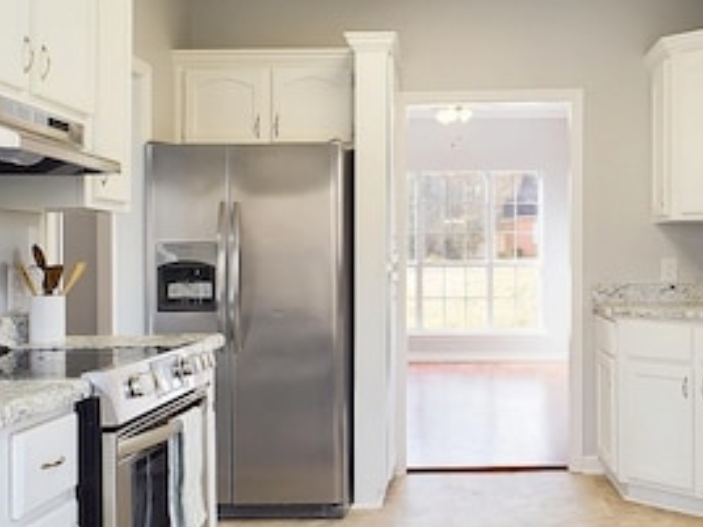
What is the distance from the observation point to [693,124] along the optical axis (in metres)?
4.24

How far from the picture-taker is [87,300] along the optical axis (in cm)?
450

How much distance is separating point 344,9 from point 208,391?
283 cm

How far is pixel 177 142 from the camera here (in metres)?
4.61

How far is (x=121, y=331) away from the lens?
4.26 metres

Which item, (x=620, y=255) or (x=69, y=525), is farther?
(x=620, y=255)

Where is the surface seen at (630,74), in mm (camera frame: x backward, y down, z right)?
(-4771, -1017, 1508)

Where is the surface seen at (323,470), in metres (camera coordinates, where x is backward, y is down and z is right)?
(-4.16, 0.93, -0.11)

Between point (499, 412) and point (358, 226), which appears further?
point (499, 412)

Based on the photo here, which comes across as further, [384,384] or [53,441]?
[384,384]

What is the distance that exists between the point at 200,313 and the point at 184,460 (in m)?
1.76

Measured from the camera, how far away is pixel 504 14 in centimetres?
487

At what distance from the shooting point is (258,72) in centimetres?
472

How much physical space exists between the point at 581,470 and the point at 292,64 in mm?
2613

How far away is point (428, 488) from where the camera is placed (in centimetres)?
460

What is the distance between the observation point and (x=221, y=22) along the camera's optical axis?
5.06m

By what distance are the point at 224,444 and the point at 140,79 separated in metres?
1.70

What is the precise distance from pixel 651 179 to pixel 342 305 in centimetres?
182

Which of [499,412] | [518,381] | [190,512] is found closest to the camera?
[190,512]

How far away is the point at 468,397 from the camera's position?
7.56 m

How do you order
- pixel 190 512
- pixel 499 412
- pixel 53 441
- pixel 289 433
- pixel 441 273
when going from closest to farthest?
pixel 53 441 → pixel 190 512 → pixel 289 433 → pixel 499 412 → pixel 441 273

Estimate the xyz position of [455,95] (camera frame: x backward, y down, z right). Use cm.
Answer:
(-489, -91, 57)

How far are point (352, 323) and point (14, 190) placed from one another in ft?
5.87
